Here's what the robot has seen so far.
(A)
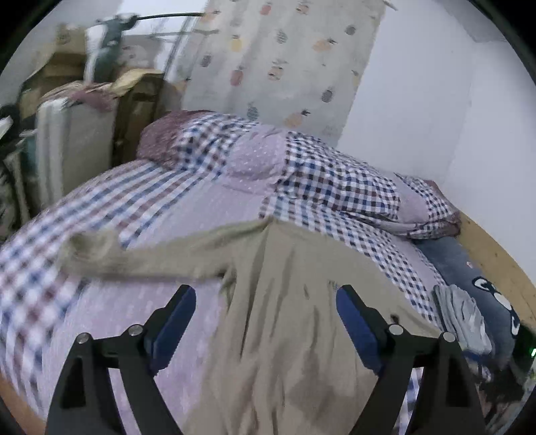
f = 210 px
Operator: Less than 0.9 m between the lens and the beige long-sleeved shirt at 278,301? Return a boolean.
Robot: true
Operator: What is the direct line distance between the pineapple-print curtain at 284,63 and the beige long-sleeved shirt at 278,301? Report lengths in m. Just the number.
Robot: 1.301
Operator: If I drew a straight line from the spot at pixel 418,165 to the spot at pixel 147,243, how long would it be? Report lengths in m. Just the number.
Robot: 1.711
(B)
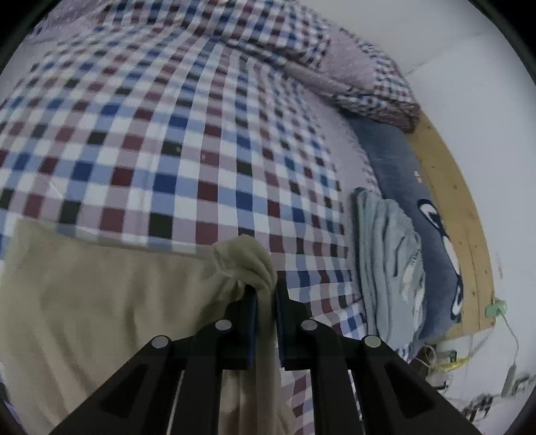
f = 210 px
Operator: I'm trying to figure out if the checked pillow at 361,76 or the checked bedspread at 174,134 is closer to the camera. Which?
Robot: checked bedspread
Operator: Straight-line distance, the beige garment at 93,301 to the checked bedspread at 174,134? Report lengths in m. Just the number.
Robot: 0.207
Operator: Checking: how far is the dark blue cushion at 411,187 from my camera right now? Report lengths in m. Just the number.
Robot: 0.623
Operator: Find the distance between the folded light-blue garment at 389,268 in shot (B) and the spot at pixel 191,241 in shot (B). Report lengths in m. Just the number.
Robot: 0.346
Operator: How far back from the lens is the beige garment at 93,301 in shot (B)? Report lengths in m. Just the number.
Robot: 0.112
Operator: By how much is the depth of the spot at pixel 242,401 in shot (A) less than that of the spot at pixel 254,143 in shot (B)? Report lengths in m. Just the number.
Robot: 0.105
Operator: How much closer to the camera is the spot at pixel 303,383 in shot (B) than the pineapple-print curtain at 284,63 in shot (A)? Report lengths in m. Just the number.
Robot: 0.734
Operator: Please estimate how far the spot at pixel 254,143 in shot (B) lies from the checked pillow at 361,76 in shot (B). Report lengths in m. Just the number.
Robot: 0.578
